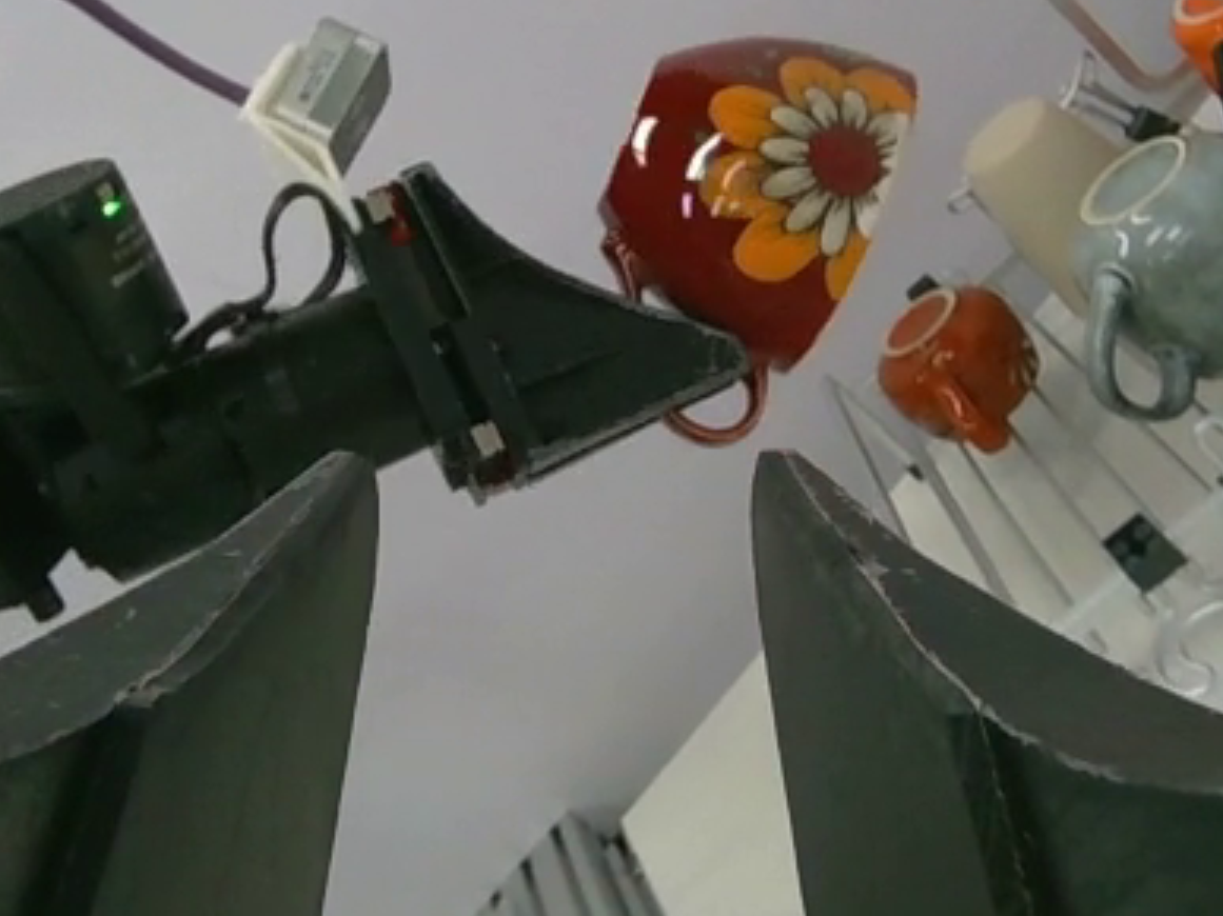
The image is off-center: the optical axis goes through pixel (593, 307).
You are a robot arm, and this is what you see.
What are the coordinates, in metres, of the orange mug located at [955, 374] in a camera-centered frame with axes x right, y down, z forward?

(0.186, 0.034, 0.636)

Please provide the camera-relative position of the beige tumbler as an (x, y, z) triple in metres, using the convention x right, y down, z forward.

(0.217, -0.075, 0.611)

